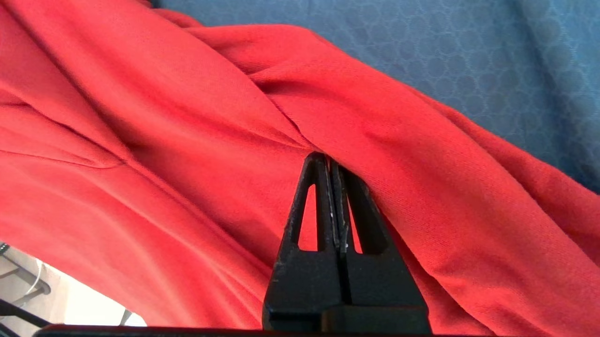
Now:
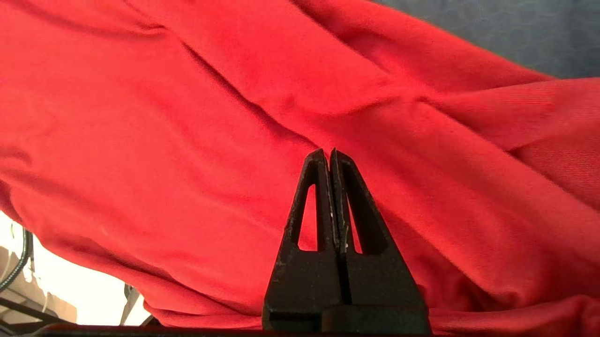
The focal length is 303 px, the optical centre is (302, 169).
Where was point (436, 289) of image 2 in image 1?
out of view
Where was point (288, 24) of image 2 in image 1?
[517, 217]
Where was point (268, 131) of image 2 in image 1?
[442, 310]
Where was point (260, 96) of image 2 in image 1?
[453, 282]
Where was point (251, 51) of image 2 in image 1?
[452, 229]
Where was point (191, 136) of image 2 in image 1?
hidden
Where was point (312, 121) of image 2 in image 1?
[512, 324]
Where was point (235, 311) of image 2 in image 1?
out of view
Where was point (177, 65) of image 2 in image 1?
hidden
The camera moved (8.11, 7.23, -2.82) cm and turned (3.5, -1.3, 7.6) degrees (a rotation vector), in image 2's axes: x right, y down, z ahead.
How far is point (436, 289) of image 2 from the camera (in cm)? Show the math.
Same point in image 1: out of view, so can't triangulate
Depth ≈ 13.1 cm
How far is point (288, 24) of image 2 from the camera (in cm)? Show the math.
Same point in image 1: (517, 217)
Lens distortion: small
With the camera's turn undone = (517, 217) rotated by (-3.5, 1.3, -7.6) degrees = (535, 207)
Disparity in x = 535 - 288 = 247 px
Pixels from centre = 535 - 302 = 233 px
Depth = (focal length * move right - pixels from centre * move ahead) / disparity = (303 * 8.11 - 233 * (-2.82)) / 247 = (2457.33 - (-657.06)) / 247 = 3114.39 / 247 = 12.6 cm
